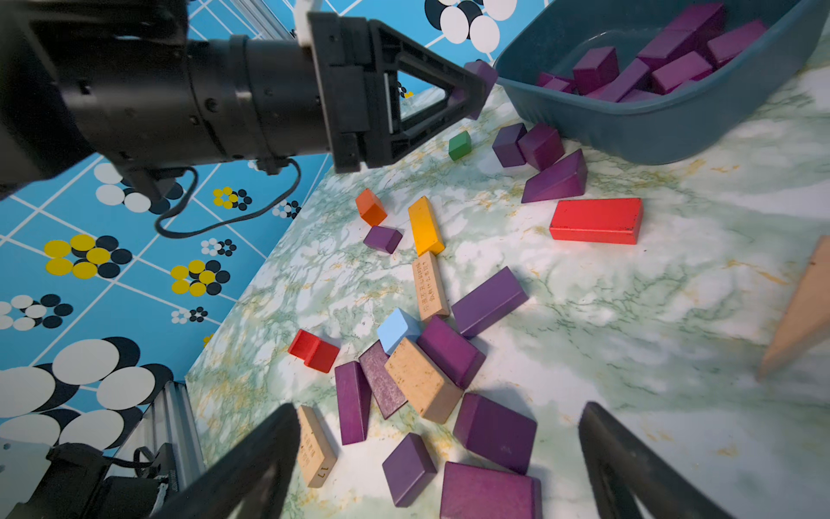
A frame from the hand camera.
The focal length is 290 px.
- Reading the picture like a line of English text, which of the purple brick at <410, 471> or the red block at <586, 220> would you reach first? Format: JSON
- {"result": "the purple brick"}
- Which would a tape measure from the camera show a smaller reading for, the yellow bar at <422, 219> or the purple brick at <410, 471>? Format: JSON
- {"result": "the purple brick"}
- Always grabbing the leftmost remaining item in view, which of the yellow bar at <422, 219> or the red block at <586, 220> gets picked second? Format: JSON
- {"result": "the red block"}
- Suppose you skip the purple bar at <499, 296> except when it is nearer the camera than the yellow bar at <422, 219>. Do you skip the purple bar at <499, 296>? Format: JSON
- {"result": "no"}
